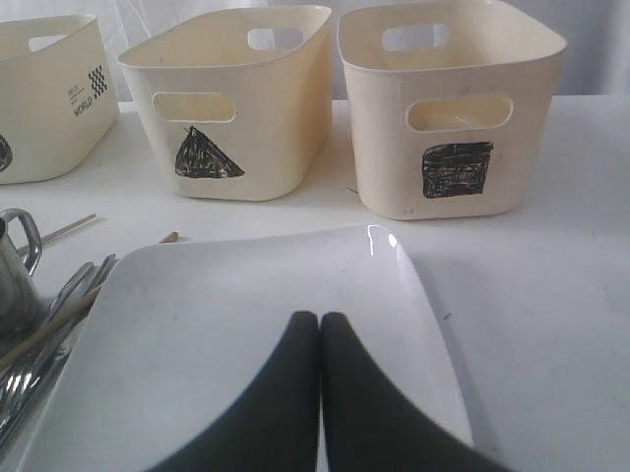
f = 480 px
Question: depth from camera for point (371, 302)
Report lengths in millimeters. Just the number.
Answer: 328

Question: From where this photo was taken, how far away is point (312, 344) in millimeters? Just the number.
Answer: 97

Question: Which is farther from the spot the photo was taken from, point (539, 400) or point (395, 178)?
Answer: point (395, 178)

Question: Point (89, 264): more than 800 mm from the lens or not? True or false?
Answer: False

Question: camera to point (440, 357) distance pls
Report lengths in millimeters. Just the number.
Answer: 278

